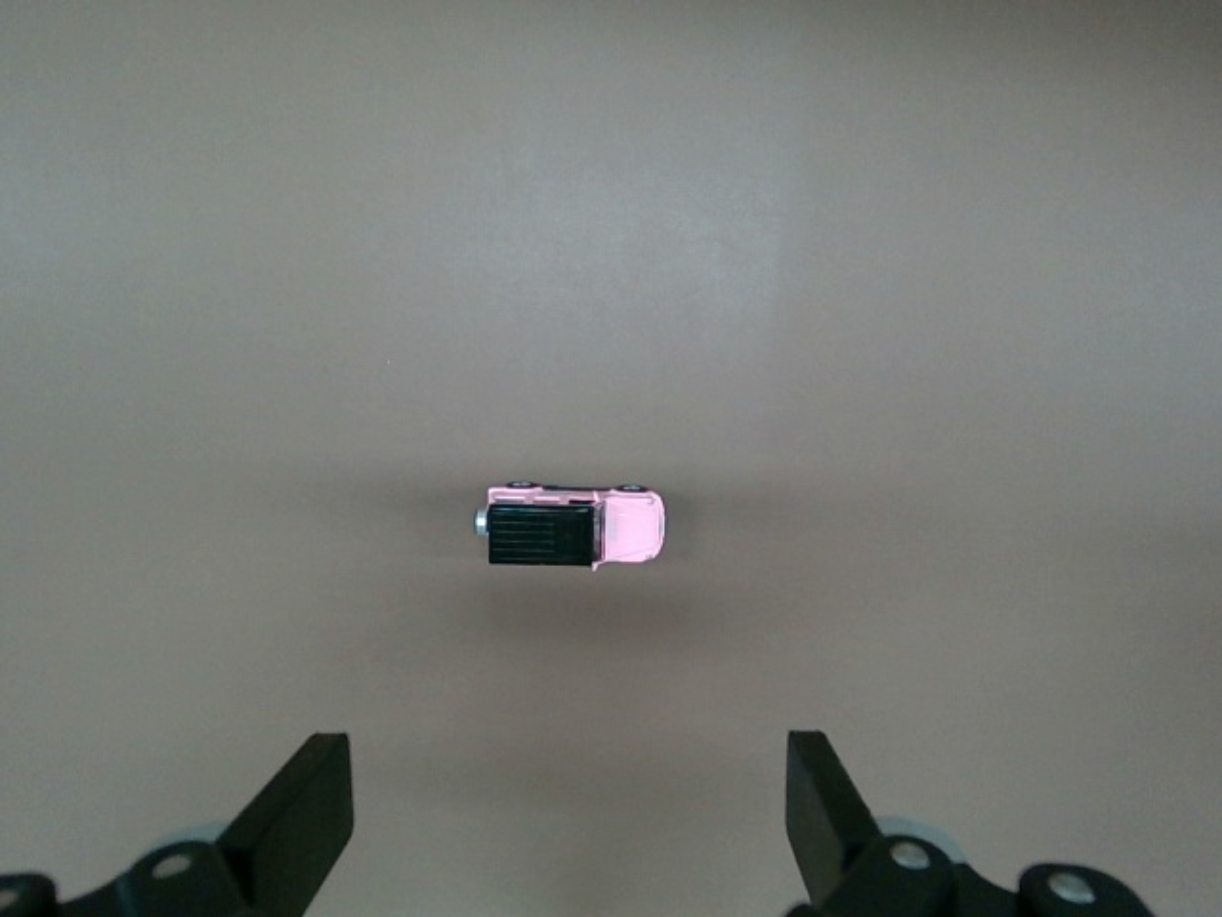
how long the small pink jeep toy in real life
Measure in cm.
approx. 12.9 centimeters

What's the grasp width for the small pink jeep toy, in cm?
approx. 5.2 centimeters

